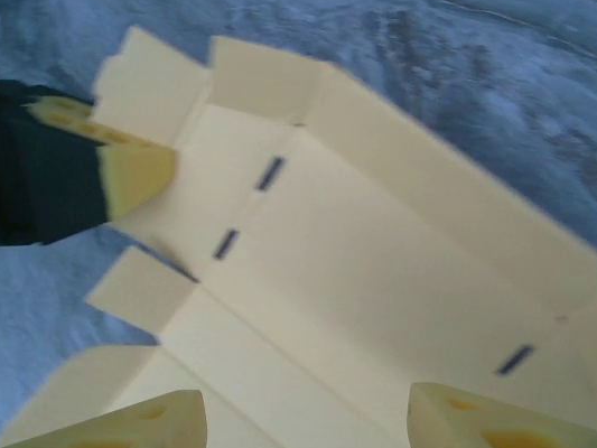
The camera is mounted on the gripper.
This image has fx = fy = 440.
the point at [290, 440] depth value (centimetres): 21.3
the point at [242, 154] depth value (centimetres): 21.3
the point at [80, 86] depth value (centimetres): 35.0
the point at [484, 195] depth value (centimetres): 16.6
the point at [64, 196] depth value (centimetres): 19.2
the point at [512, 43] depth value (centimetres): 32.2
